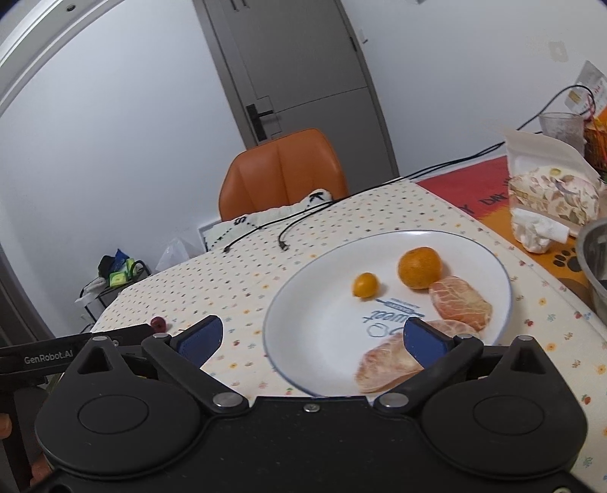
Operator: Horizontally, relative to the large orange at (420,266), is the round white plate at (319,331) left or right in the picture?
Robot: left
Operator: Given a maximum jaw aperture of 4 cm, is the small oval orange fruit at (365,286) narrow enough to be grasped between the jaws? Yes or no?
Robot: yes
